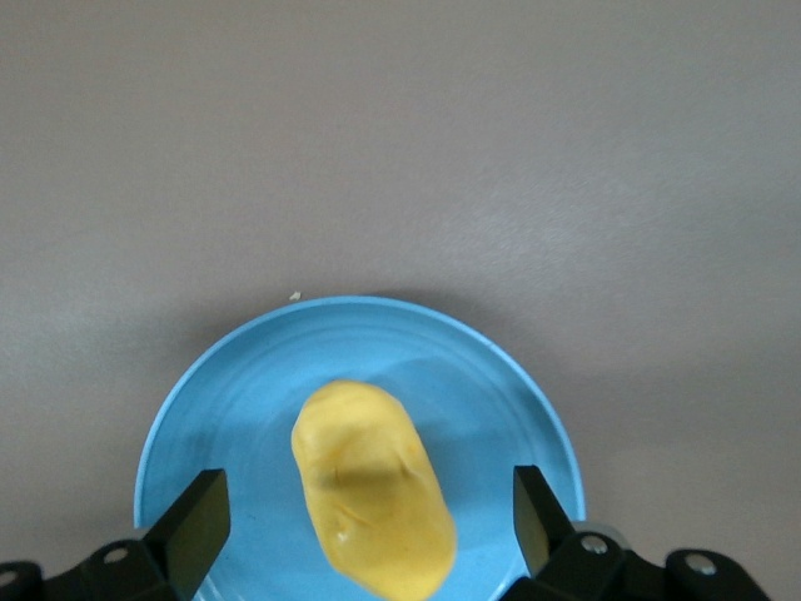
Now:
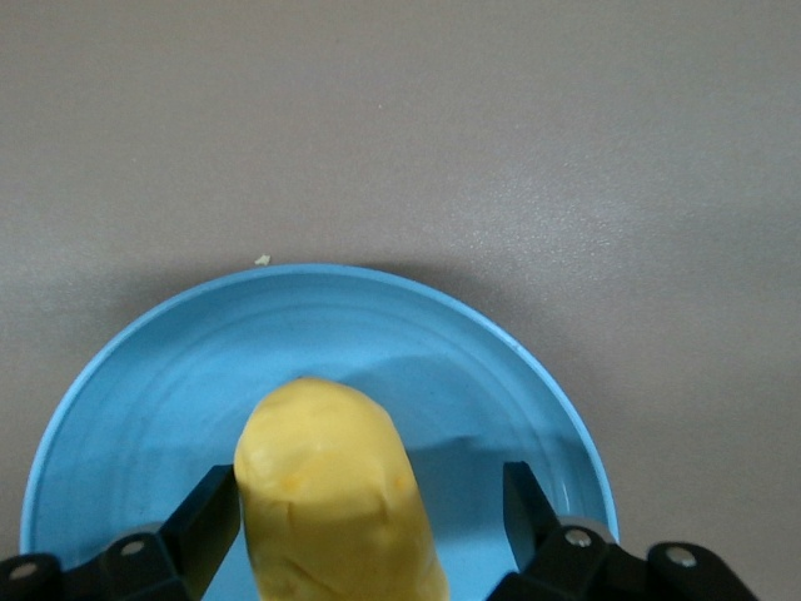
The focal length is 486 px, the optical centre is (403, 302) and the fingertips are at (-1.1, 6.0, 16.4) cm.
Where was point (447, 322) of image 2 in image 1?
[440, 332]
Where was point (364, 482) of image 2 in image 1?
[387, 450]
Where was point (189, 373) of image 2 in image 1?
[246, 387]
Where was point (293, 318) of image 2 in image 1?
[323, 338]
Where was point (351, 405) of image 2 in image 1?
[373, 397]
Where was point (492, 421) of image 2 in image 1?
[480, 404]
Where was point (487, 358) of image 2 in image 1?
[472, 356]
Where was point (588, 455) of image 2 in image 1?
[556, 429]
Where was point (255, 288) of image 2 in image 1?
[292, 318]
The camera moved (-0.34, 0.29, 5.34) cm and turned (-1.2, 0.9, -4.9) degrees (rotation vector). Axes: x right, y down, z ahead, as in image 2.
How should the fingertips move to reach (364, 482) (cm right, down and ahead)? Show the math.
Same point in image 1: (387, 450)
Lens distortion: small
Corrected for the turn = (387, 450) rotated by (1.2, -0.9, 4.9) degrees = (367, 437)
Parallax in y = 437 − 482 = -45 px
Pixels from centre = 437 − 302 = 135 px
Depth = (focal length × move down − pixels from centre × move ahead) / parallax = (486 × 0.29 − 135 × 5.34) / (-45) = (140.94 − 720.9) / (-45) = -579.96 / (-45) = 12.9 cm
Right of the camera = (x − centre x) × depth / focal length = (364 − 403) × 12.9 / 486 = -1.0 cm
Down from the camera = (y − centre y) × depth / focal length = (482 − 302) × 12.9 / 486 = 4.8 cm
From the fingertips = (right, down, depth) − fingertips = (-1.0, 4.8, 12.9) − (-1.1, 6.0, 16.4) = (0.1, -1.2, -3.5) cm
If I closed now, would that point be between the fingertips? maybe
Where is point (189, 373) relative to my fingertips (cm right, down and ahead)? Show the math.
Same point in image 1: (246, 387)
Lens distortion: small
Corrected for the turn = (246, 387) rotated by (1.2, -0.9, 4.9) degrees = (232, 363)
Parallax in x = 232 − 189 = 43 px
Pixels from centre = 232 − 403 = -171 px
Depth = (focal length × move right − pixels from centre × move ahead) / parallax = (486 × (-0.34) − (-171) × 5.34) / 43 = (-165.24 − (-913.14)) / 43 = 747.9 / 43 = 17.4 cm
Right of the camera = (x − centre x) × depth / focal length = (189 − 403) × 17.4 / 486 = -7.7 cm
Down from the camera = (y − centre y) × depth / focal length = (373 − 302) × 17.4 / 486 = 2.5 cm
From the fingertips = (right, down, depth) − fingertips = (-7.7, 2.5, 17.4) − (-1.1, 6.0, 16.4) = (-6.6, -3.5, 1.0) cm
If I closed now, would that point be between the fingertips? no
